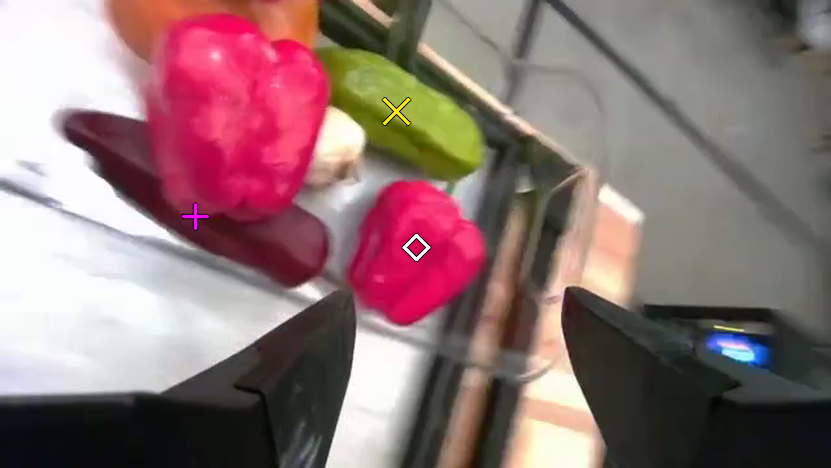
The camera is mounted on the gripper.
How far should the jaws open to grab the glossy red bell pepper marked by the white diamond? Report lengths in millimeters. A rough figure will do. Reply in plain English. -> It's about 72 mm across.
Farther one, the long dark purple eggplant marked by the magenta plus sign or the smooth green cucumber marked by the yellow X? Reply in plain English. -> the smooth green cucumber
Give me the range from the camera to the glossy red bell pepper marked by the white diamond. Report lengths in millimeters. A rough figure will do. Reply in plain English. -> About 235 mm from the camera.
